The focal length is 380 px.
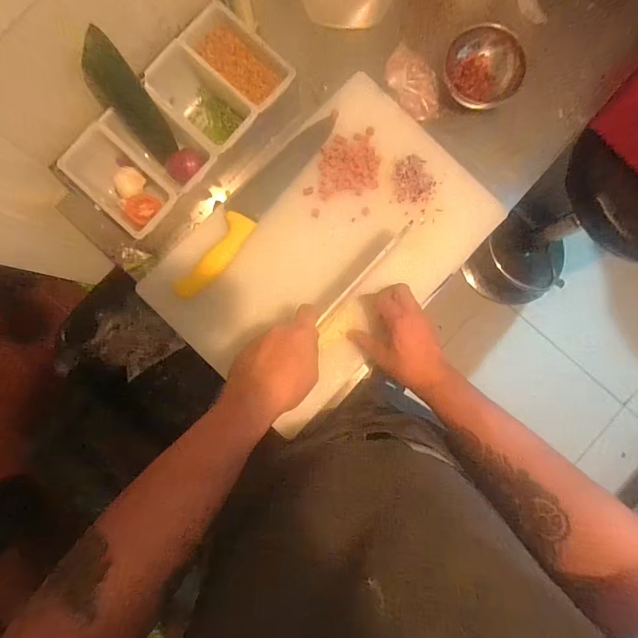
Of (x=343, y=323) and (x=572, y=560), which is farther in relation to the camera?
(x=343, y=323)

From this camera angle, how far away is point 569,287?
4.236 ft

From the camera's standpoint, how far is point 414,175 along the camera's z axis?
0.53 meters

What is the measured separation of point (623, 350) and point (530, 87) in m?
1.05

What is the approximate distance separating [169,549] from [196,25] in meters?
0.57

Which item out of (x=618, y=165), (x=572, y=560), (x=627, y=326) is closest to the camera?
(x=572, y=560)

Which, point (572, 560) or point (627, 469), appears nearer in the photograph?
point (572, 560)

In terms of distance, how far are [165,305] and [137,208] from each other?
0.13 meters

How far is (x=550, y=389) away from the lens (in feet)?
4.08

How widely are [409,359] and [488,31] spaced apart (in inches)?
17.61

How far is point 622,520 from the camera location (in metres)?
0.27

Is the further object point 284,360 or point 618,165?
point 618,165

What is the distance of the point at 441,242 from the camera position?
20.97 inches

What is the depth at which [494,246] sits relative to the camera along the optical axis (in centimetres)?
119.8

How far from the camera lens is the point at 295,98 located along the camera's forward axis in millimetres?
539

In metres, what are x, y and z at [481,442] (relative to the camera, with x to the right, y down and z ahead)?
(0.157, 0.119, 0.366)

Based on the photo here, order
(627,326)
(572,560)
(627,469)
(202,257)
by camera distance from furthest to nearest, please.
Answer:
(627,326), (627,469), (202,257), (572,560)

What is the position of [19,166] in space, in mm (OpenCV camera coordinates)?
(-425, -217, 538)

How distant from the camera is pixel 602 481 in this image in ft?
3.90

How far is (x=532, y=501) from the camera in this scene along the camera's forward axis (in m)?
0.31

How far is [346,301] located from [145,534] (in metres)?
0.34

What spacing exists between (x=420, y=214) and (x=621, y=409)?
115.6 cm

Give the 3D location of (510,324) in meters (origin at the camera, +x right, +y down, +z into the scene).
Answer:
(0.644, 0.017, 1.275)
